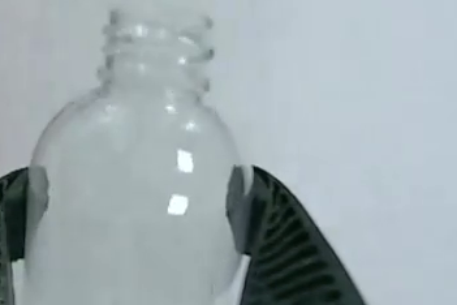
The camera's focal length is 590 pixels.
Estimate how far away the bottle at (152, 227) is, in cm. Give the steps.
Actual span ≈ 4.4 cm
Opposite edges: (27, 220), (236, 233)
Apparent span = √((236 - 27)² + (233 - 220)²) = 209 px
Distance = focal length × actual span / apparent span = 590 × 4.4 / 209 = 12.4 cm
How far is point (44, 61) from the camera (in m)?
0.32
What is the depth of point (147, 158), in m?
0.12
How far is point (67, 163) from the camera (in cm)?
12.2
